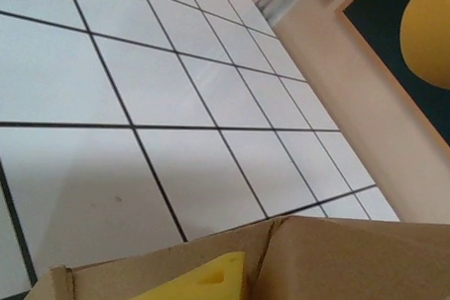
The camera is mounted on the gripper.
- How close are the fingertips to the cardboard seen at column 341, row 288, distance-wise?
- 2.6 centimetres
